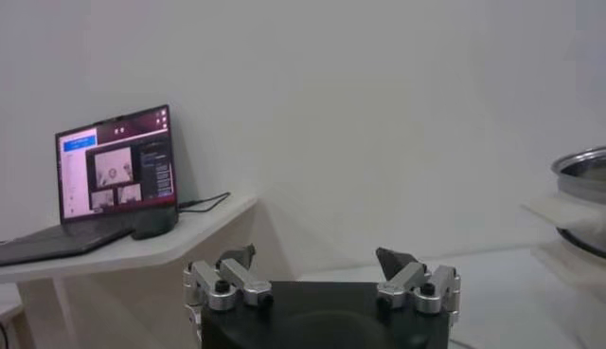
Estimate depth: the spot at pixel 482,264. [inches] Just the number.
23.9
The spot at pixel 522,217 is it farther from camera than the spot at pixel 275,244? Yes or no?
No.
please estimate depth for the spot at pixel 261,257
[inches] Just the number.
30.4
From where this photo was taken, how far away is the spot at pixel 330,264 in inches? Just the number.
29.0
When you look at this photo, can you tell me which of the two, the spot at pixel 130,291 or the spot at pixel 377,153, is positioned farther away from the camera that took it?
spot at pixel 130,291
Say how far the spot at pixel 275,244 is from the spot at pixel 522,217. [inches] Just the number.
21.2
how far the spot at pixel 330,264 from the spot at pixel 261,257
[inches] Just the number.
6.8
